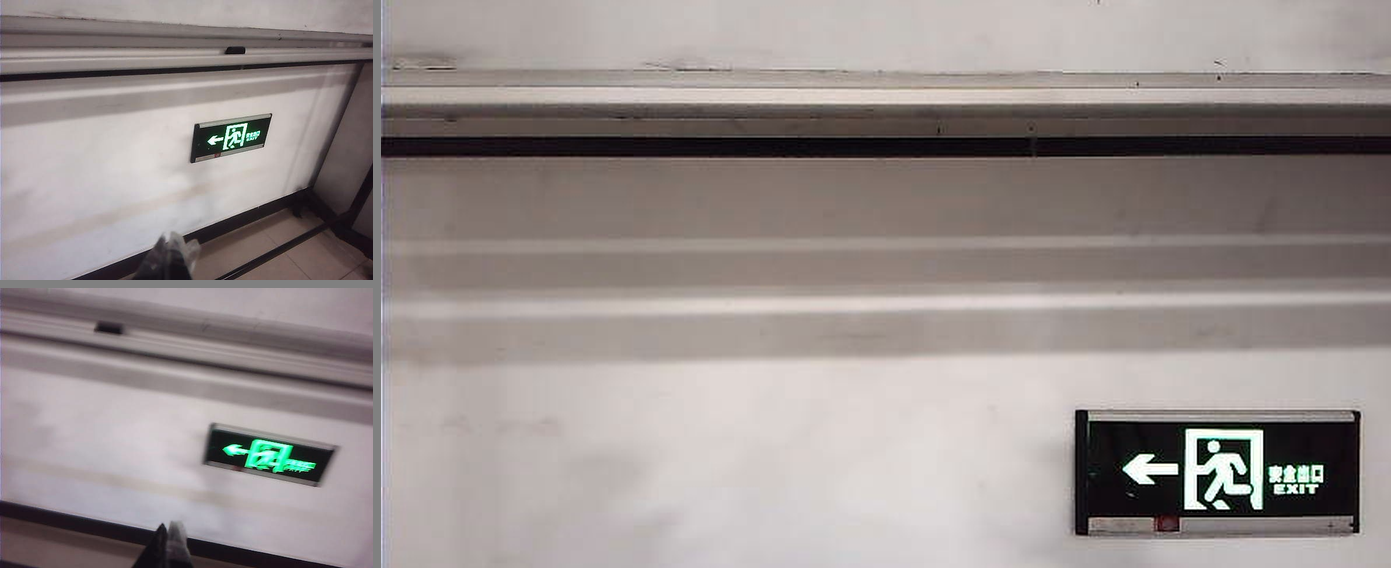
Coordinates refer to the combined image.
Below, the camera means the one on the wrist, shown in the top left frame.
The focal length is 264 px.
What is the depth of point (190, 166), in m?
1.035
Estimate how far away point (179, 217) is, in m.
1.163
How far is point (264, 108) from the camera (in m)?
1.093
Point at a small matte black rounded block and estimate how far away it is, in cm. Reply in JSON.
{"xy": [236, 50], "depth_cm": 45.0}
